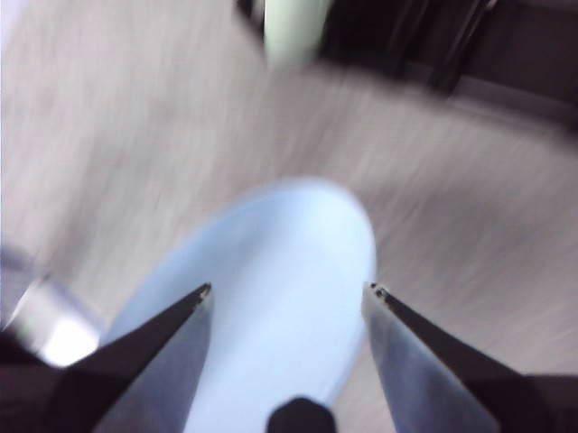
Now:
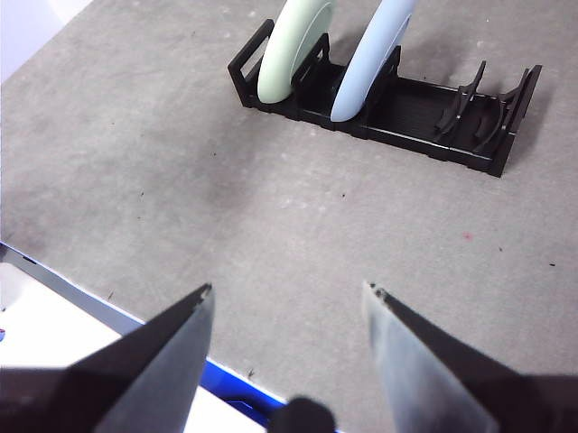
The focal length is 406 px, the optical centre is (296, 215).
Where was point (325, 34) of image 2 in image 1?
out of view
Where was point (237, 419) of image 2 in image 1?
out of view
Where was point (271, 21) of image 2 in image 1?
out of view
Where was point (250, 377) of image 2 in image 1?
out of view
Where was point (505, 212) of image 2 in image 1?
out of view
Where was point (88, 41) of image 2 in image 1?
out of view
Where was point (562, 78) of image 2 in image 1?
out of view
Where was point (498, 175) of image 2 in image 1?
out of view
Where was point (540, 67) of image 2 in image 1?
out of view
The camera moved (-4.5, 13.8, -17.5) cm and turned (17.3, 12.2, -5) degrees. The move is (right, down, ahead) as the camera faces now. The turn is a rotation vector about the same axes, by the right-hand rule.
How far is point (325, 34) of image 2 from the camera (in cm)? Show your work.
Match in image 1: out of view, so can't triangulate
Depth ≈ 59.6 cm
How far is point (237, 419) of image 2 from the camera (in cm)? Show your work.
Match in image 1: out of view, so can't triangulate
Depth ≈ 42.7 cm
